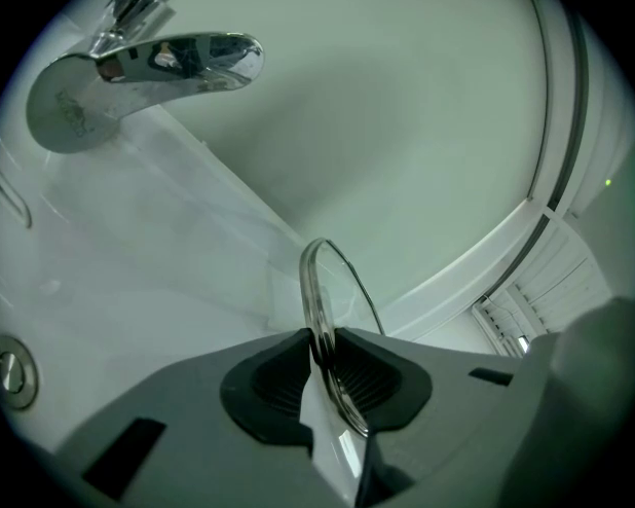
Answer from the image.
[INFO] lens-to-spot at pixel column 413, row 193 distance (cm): 38
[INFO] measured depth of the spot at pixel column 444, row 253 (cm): 73
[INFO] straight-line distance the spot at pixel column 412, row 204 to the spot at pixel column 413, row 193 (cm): 4
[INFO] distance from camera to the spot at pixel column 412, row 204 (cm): 40
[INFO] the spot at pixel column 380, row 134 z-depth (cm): 25
